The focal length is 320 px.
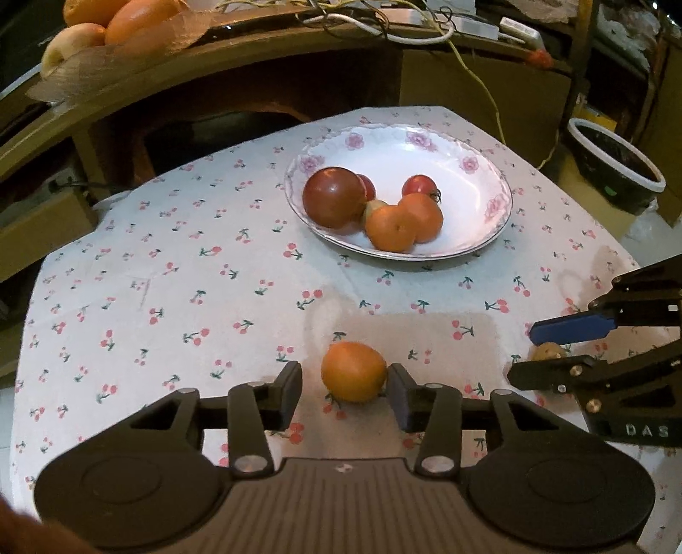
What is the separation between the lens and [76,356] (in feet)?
0.584

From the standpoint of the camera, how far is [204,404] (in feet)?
0.294

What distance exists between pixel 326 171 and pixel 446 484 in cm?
19.1

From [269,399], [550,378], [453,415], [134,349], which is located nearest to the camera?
[453,415]

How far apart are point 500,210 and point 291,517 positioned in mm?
241

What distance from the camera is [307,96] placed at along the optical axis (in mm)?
391

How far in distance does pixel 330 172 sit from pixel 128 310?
182 mm

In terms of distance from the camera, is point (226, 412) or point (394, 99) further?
point (394, 99)

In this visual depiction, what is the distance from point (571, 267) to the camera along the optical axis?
0.221 metres

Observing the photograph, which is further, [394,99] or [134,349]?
[394,99]

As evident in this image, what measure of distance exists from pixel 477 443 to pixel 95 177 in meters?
0.440

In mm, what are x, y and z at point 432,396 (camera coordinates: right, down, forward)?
(31, 35, 105)

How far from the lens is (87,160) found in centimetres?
24.8

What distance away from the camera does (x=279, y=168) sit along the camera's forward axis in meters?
0.302

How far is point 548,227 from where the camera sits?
0.249m

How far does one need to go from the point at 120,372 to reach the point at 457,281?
0.246 metres

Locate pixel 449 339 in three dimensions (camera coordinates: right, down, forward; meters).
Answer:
(0.067, 0.028, 0.192)

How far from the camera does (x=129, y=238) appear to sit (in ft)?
0.829

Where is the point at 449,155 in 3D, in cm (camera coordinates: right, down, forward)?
(10.3, -13.7, 27.8)

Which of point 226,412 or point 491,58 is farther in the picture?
point 491,58

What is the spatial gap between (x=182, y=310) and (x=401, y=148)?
250 mm

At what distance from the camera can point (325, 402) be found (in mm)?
171

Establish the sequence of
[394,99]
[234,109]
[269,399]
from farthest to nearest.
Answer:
[394,99]
[234,109]
[269,399]
